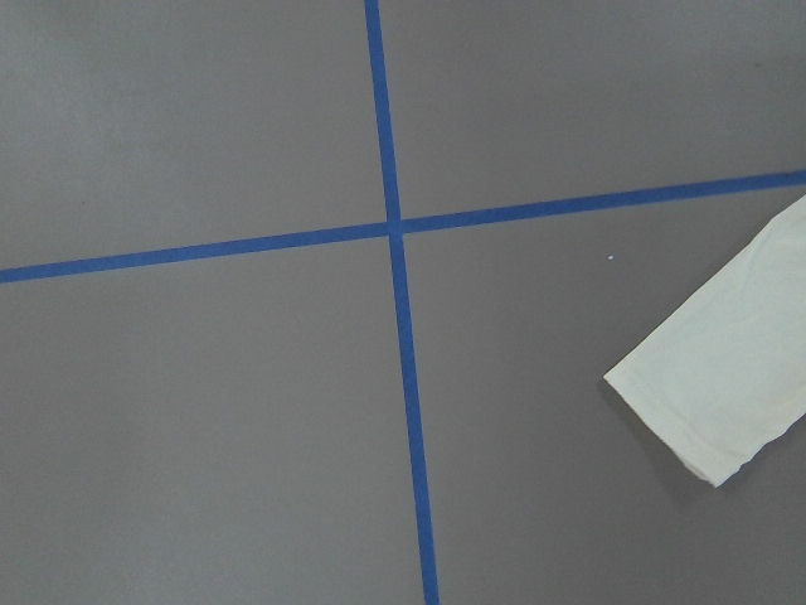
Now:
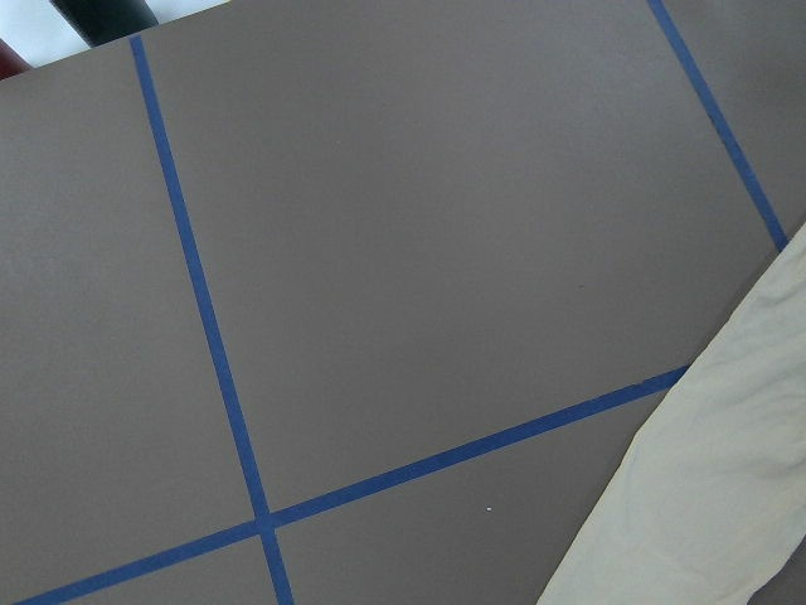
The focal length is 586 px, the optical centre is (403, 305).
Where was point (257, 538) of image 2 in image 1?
[385, 239]
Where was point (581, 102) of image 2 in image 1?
out of view
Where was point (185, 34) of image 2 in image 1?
out of view
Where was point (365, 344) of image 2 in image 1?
[523, 81]
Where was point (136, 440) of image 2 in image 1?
[286, 128]
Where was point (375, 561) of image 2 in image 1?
[492, 281]
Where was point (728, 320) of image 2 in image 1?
out of view
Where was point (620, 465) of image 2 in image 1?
[748, 244]
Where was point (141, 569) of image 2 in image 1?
[275, 244]
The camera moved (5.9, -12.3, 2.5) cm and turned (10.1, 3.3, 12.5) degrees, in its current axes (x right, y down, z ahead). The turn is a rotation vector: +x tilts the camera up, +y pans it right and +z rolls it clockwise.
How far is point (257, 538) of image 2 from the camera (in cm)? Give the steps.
In image 1: (385, 239)
Lens distortion: small
With the camera's turn undone = (385, 239) rotated by (-10.1, -3.3, -12.5) degrees = (349, 351)
Parallax in y = 351 - 538 = -187 px
Pixels from centre = 351 - 305 = 46 px
Depth = (focal length × move down - pixels from centre × move ahead) / parallax = (586 × (-12.3) - 46 × 2.5) / (-187) = (-7207.8 - 115) / (-187) = -7322.8 / (-187) = 39.2 cm
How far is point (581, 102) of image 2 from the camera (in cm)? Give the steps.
In image 1: out of view, so can't triangulate
Depth ≈ 44.5 cm
